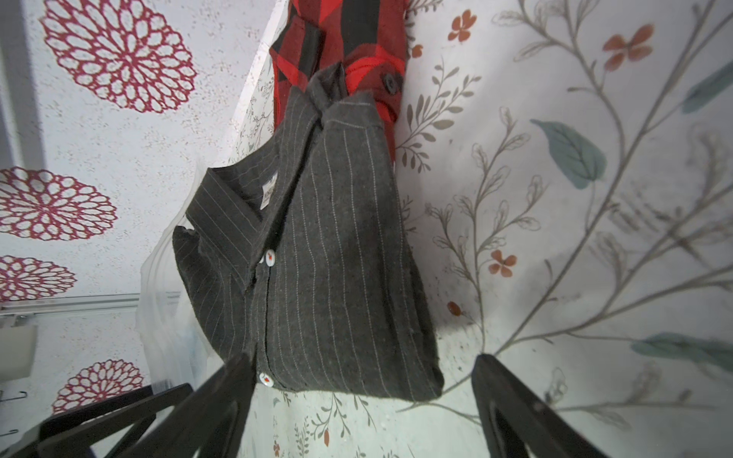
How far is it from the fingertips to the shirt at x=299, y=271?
7.2 centimeters
